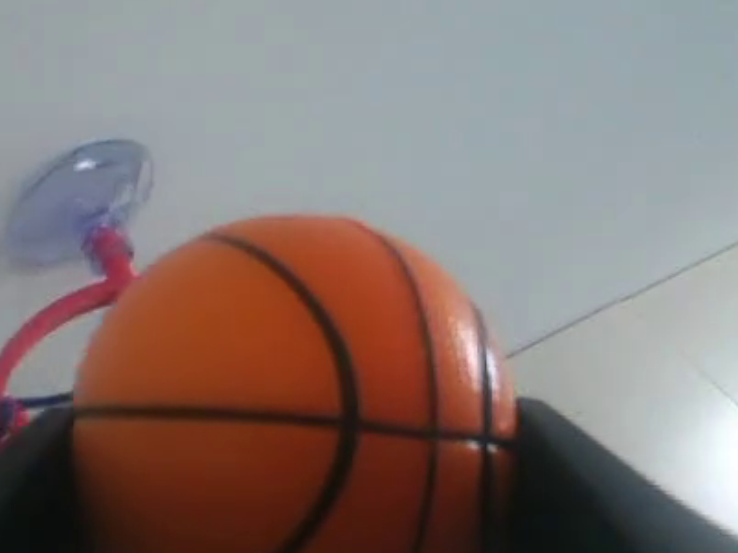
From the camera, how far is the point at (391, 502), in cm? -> 9.7 centimetres
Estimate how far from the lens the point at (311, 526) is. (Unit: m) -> 0.095 metres
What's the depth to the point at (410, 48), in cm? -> 25.7 centimetres
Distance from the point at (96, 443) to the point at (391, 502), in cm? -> 3.4 centimetres
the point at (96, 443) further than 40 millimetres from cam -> yes
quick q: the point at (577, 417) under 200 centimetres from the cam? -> yes
